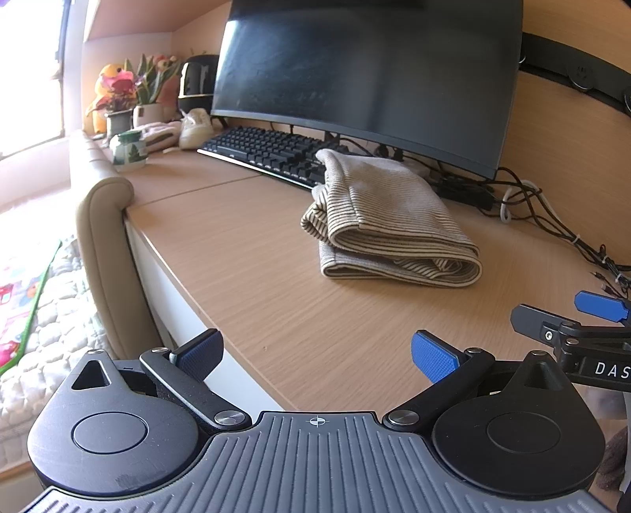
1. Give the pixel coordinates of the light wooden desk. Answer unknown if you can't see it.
(256, 252)
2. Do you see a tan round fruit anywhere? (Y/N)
N.
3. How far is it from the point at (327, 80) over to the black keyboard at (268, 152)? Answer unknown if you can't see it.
16.5 cm.
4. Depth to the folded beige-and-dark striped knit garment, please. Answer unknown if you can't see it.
23.1 cm.
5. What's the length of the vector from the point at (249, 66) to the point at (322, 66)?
20.1 cm.
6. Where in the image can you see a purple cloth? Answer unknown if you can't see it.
unknown
